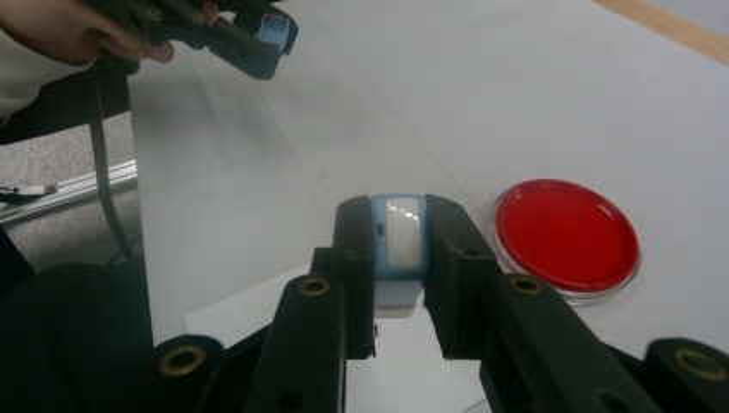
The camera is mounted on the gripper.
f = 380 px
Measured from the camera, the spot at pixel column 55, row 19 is 21.6cm away.
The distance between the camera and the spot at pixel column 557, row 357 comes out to 5.3cm.
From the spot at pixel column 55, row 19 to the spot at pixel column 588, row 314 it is 33.9cm.
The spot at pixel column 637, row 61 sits 34.3cm from the camera.
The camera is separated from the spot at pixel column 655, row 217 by 23.2cm.
